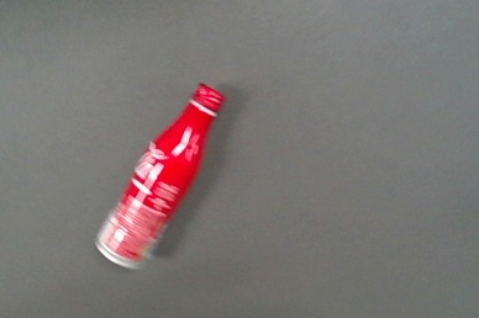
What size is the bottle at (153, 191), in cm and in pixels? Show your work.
Actual size ≈ 18.8 cm
Edge pixels: (113, 263), (213, 89)
Size in the image = √((213 − 113)² + (263 − 89)²) = 201 px
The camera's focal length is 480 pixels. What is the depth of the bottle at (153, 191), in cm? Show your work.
Depth = focal length × actual size / size in the image = 480 × 18.8 / 201 = 44.9 cm
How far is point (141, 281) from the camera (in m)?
0.490
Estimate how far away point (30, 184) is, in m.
0.479
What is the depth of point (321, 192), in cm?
46.9
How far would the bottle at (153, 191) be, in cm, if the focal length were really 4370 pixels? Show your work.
Depth = focal length × actual size / size in the image = 4370 × 18.8 / 201 = 408.7 cm
